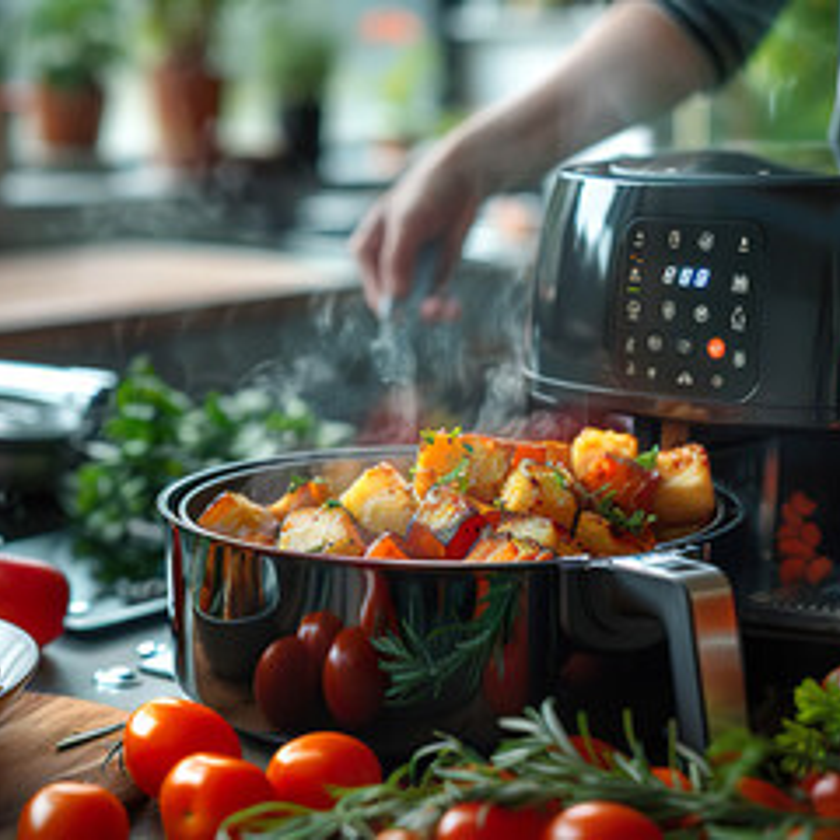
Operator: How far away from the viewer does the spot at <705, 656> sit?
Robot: I'd estimate 0.914 meters.
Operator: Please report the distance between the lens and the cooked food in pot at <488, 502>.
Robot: About 1.056 meters.
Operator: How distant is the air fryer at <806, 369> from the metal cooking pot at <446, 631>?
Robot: Close to 0.223 meters.
